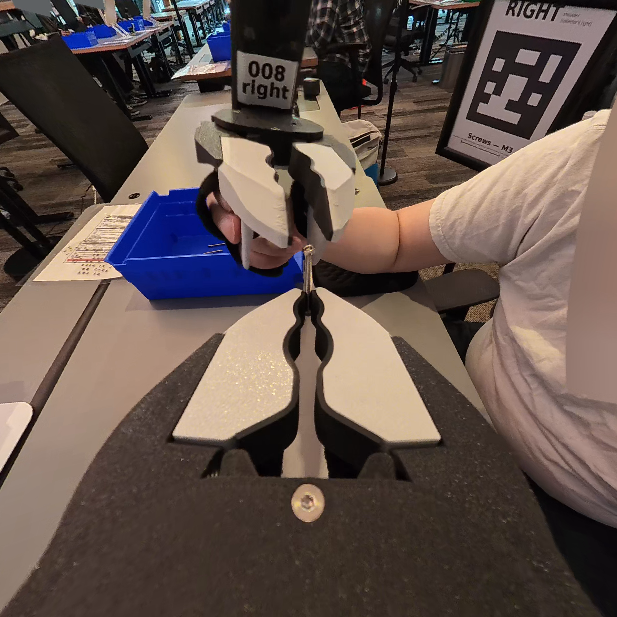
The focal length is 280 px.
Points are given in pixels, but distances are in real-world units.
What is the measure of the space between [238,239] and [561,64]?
69.5 centimetres

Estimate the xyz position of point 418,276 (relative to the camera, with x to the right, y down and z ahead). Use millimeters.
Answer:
(196, -56, 489)

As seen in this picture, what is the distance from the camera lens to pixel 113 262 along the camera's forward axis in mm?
431

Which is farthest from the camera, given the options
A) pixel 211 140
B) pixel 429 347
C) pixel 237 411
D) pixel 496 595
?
pixel 429 347

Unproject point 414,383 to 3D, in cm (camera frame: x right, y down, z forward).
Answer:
(3.0, 2.1, 7.8)

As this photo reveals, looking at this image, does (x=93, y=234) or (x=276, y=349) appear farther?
(x=93, y=234)

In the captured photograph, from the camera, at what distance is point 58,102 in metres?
0.95

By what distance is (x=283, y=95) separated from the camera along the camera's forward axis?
0.645 ft

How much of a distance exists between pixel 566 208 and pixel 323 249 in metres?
0.27

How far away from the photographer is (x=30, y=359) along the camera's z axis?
0.44 meters

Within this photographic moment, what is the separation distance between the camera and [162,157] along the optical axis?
1011mm

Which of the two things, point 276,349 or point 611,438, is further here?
point 611,438

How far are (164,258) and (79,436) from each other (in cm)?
25.4

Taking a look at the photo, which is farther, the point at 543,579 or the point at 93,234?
the point at 93,234

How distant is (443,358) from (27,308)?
0.71 meters

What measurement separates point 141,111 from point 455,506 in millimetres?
5127

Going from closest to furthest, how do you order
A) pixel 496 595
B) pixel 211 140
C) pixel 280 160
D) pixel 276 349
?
pixel 496 595 → pixel 276 349 → pixel 211 140 → pixel 280 160

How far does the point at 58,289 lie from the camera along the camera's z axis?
53.8 centimetres

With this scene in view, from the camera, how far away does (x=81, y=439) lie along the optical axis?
0.35m

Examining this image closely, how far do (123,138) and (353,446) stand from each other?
155.8 centimetres

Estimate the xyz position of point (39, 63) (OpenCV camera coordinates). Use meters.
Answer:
(-0.884, -0.808, 0.926)

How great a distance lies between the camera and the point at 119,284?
1.755ft

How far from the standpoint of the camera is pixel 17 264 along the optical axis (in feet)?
5.46
